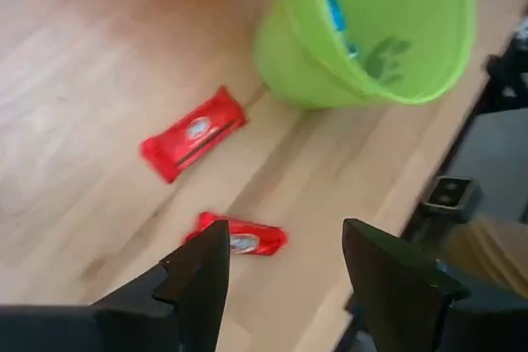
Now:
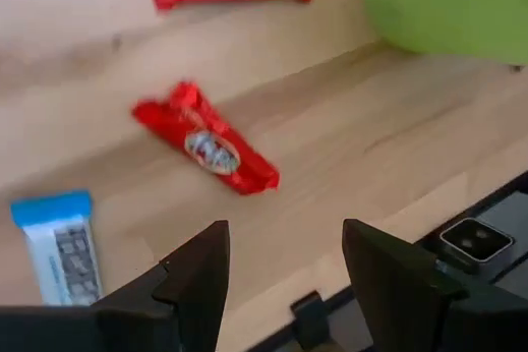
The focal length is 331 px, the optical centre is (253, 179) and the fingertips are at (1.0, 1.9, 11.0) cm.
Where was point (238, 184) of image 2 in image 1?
[264, 251]
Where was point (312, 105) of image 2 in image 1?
[283, 175]
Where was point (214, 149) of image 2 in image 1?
[239, 241]
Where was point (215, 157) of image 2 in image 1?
[242, 244]
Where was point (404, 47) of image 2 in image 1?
[318, 107]
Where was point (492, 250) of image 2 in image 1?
[461, 193]
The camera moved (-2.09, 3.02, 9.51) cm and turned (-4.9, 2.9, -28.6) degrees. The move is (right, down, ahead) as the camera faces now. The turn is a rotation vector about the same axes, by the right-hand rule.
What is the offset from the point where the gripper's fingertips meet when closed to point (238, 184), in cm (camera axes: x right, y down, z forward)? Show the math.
Same point in image 1: (264, 251)
Lens distortion: small
Corrected for the turn = (264, 251) rotated by (4.9, -2.9, 28.6) degrees = (219, 216)
Parallax in y = 216 − 184 = 32 px
Pixels from centre = 216 − 179 = 37 px
Depth = (focal length × move down − pixels from centre × move ahead) ÷ parallax = (331 × 3.02 − 37 × 9.51) ÷ 32 = (999.62 − 351.87) ÷ 32 = 647.75 ÷ 32 = 20.2 cm
Right of the camera = (x − centre x) × depth ÷ focal length = (238 − 253) × 20.2 ÷ 331 = -0.9 cm
Down from the camera = (y − centre y) × depth ÷ focal length = (184 − 179) × 20.2 ÷ 331 = 0.3 cm
Offset = (right, down, depth) − fingertips = (-0.9, 0.3, 20.2) − (1.0, 1.9, 11.0) = (-1.9, -1.6, 9.2) cm
Between the fingers? no
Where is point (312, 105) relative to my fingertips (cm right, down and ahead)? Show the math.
Same point in image 1: (283, 175)
Lens distortion: small
Corrected for the turn = (283, 175) rotated by (4.9, -2.9, 28.6) degrees = (272, 159)
Parallax in y = 159 − 105 = 54 px
Pixels from centre = 159 − 179 = -20 px
Depth = (focal length × move down − pixels from centre × move ahead) ÷ parallax = (331 × 3.02 − (-20) × 9.51) ÷ 54 = (999.62 − (-190.2)) ÷ 54 = 1189.82 ÷ 54 = 22.0 cm
Right of the camera = (x − centre x) × depth ÷ focal length = (312 − 253) × 22.0 ÷ 331 = 3.9 cm
Down from the camera = (y − centre y) × depth ÷ focal length = (105 − 179) × 22.0 ÷ 331 = -4.9 cm
Offset = (right, down, depth) − fingertips = (3.9, -4.9, 22.0) − (1.0, 1.9, 11.0) = (2.9, -6.8, 11.0) cm
Between the fingers? no
